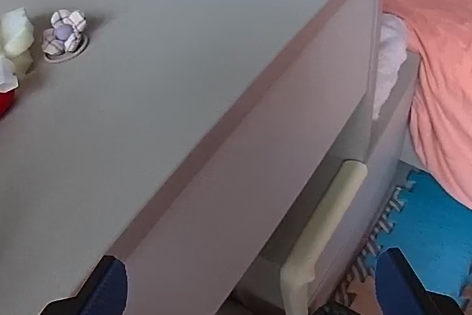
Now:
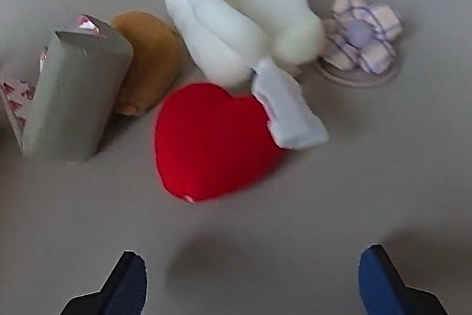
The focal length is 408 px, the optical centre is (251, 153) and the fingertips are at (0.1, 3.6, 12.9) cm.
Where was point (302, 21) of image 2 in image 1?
[17, 32]
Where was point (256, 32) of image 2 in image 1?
out of view
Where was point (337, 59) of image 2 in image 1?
[48, 49]
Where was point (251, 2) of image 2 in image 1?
[0, 30]
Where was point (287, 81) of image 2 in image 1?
[6, 63]
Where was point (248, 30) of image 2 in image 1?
out of view
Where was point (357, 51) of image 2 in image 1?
[62, 42]
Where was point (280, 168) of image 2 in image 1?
[8, 109]
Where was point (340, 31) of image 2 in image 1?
[54, 33]
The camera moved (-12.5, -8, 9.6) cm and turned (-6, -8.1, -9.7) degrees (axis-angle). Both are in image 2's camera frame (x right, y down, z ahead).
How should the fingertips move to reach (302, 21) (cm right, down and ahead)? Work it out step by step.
Same point in image 1: (17, 32)
Lens distortion: too large to triangulate
Depth ≈ 14.5 cm
Right of the camera ≈ 1.9 cm
Down from the camera ≈ -4.9 cm
Offset = (right, down, depth) - fingertips = (1.9, -4.9, 14.5) - (0.1, 3.6, 12.9) = (1.8, -8.5, 1.6) cm
Between the fingers? no
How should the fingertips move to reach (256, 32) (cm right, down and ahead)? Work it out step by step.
Same point in image 1: out of view, so can't triangulate
Depth ≈ 13.9 cm
Right of the camera ≈ 0.2 cm
Down from the camera ≈ -4.3 cm
Offset = (right, down, depth) - fingertips = (0.2, -4.3, 13.9) - (0.1, 3.6, 12.9) = (0.1, -7.9, 1.0) cm
Between the fingers? no
